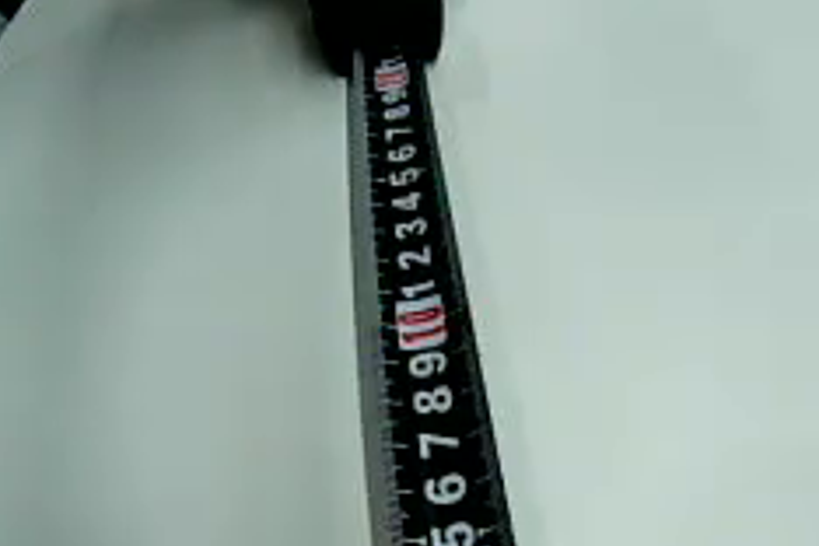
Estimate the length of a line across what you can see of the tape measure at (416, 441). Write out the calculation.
Actual span ≈ 2.6 cm
Edges: (369, 451), (493, 427)
Span in the image = √((493 - 369)² + (451 - 427)²) = 126 px
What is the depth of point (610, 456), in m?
0.157
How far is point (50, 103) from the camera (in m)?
0.239
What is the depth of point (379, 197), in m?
0.188
